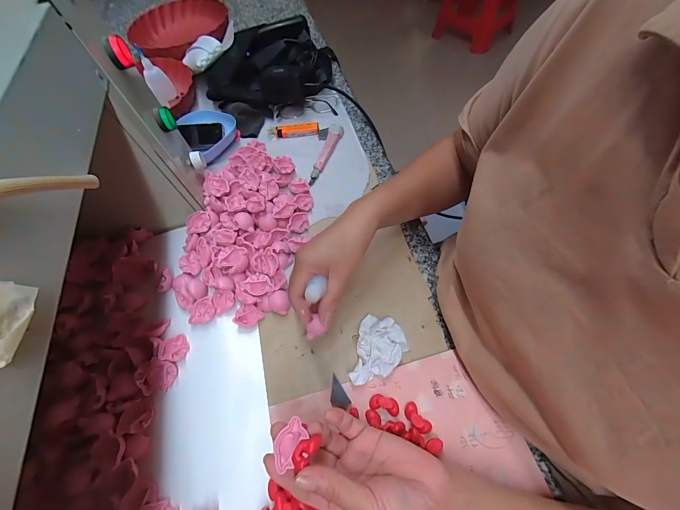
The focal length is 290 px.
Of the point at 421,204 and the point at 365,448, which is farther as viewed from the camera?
the point at 421,204

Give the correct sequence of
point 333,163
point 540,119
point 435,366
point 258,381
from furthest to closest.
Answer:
1. point 333,163
2. point 258,381
3. point 435,366
4. point 540,119

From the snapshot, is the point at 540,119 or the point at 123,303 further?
the point at 123,303

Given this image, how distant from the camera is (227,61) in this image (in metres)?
0.60

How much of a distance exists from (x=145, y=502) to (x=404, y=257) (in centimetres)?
38.0

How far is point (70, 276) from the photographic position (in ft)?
1.21

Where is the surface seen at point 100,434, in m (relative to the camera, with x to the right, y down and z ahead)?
(-0.238, 0.178, 0.286)

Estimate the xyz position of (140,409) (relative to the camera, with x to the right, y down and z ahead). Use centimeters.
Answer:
(-21.5, 16.7, 31.2)

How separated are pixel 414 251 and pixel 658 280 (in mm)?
260

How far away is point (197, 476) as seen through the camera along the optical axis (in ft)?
0.99

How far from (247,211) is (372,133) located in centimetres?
27.2

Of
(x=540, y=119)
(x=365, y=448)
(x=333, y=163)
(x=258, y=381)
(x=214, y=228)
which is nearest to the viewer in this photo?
(x=540, y=119)

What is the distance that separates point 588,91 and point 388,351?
0.28 meters

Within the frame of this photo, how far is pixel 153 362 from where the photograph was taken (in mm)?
327

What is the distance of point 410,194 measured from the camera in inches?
13.58

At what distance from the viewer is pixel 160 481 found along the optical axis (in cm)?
28.7

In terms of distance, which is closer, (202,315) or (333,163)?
(202,315)

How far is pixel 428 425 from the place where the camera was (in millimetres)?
301

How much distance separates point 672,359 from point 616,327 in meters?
0.03

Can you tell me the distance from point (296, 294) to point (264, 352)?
97mm

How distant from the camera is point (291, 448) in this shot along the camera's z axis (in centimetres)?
23.6

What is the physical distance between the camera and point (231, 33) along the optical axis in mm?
611

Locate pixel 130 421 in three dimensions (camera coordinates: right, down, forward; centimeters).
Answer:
(-21.9, 17.4, 30.1)
